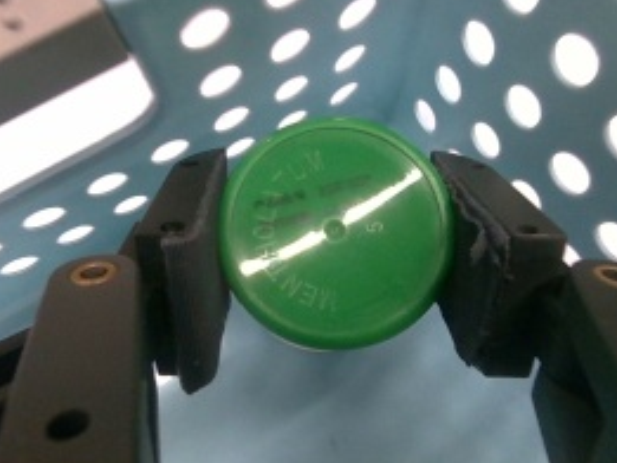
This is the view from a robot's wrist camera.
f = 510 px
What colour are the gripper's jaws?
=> The gripper's jaws are black.
How much farther than the spot at (161, 242) is the spot at (209, 435) from the camera?
=> Around 5.4 cm.
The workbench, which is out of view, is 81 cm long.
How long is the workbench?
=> 81 cm
What's the depth of the green cap at (336, 232) in this frame?
=> Around 8.0 cm.
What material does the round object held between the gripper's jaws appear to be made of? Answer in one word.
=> Plastic
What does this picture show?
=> A robot gripper holds a round green lid with raised lettering inside a blue container with holes in its walls.
